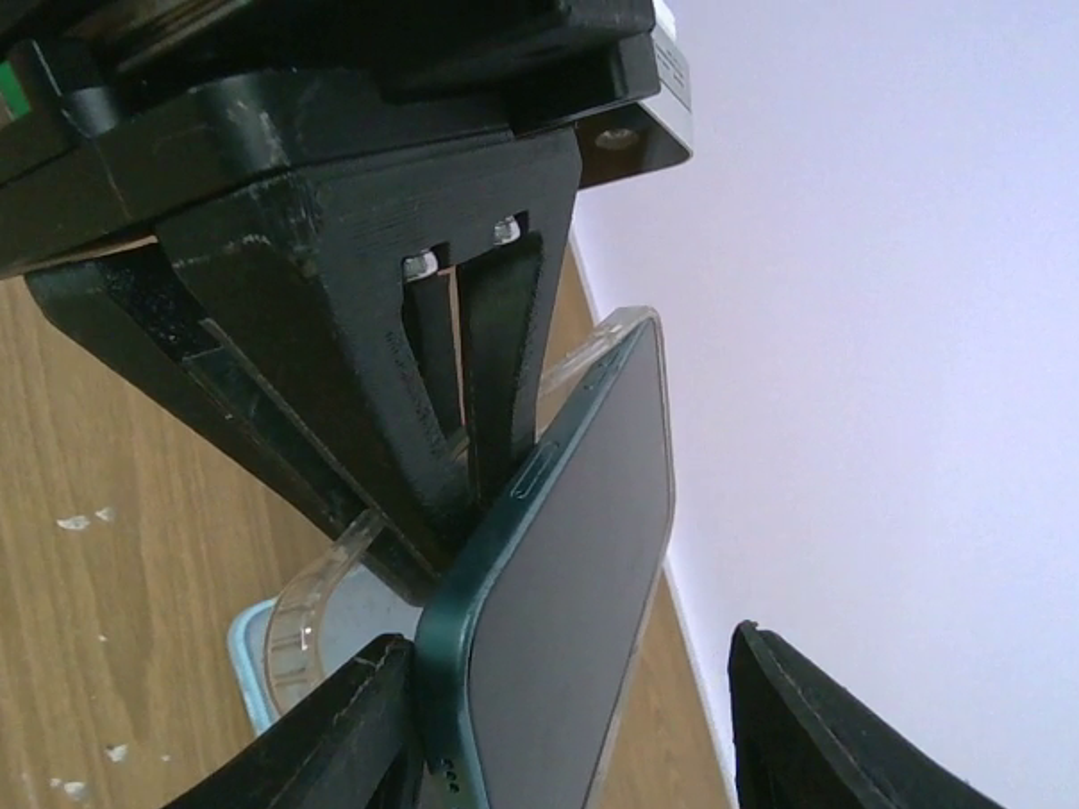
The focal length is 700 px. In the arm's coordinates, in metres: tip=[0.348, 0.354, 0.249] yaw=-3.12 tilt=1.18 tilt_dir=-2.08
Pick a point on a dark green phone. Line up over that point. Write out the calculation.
Dark green phone: at (579, 536)
Spot straight below the gripper: (578, 671)
Offset right in the image ≈ 0.022 m
Offset up in the image ≈ 0.029 m
Image right, in the arm's axes = (cos(yaw), sin(yaw)) = (cos(-3.12), sin(-3.12)) = (-1.000, -0.022)
Image up, in the arm's axes = (-sin(yaw), cos(yaw)) = (0.022, -1.000)
Move = offset right · image right + offset up · image up = 0.022 · (-1.000, -0.022) + 0.029 · (0.022, -1.000) = (-0.021, -0.029) m
New position = tip + move = (0.348, 0.354) + (-0.021, -0.029) = (0.327, 0.325) m
Distance to move = √((-0.021)² + (-0.029)²) = 0.036 m
Lined up before the move (within 0.02 m)? 0.036 ≥ 0.02, so no
